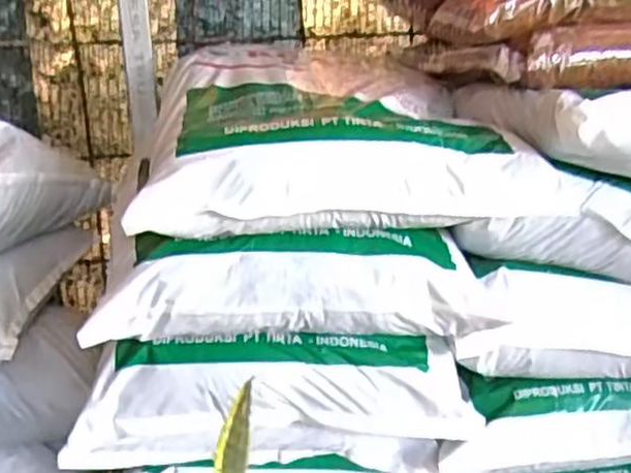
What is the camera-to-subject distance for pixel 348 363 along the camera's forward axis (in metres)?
0.65

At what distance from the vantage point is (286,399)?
647mm

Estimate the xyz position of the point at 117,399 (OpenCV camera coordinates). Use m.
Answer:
(-0.173, 0.142, 0.654)

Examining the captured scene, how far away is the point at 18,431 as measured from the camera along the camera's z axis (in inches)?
31.53

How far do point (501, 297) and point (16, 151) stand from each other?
52.7 centimetres

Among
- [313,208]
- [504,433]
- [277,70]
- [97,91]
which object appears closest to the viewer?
[313,208]

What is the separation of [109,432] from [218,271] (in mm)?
183

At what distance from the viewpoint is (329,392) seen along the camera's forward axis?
65.1 centimetres

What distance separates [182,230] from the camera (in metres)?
0.60

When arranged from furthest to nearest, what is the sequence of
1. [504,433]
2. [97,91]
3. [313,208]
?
[97,91]
[504,433]
[313,208]

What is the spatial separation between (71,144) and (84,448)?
46.3 cm

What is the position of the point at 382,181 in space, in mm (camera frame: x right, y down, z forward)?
(55, -45, 604)

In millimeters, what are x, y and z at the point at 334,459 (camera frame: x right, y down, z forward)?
(18, 211, 708)

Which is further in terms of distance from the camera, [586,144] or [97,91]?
[97,91]

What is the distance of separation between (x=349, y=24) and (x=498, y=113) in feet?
1.14

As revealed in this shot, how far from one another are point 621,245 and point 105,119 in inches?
25.70

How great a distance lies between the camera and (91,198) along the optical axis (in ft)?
3.07

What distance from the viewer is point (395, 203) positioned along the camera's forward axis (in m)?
0.61

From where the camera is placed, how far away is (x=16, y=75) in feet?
3.12

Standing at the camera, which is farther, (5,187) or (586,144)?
(5,187)

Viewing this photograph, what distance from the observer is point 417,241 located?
66.1cm

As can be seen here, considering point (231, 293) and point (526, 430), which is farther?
point (526, 430)

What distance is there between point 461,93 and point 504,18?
0.17m
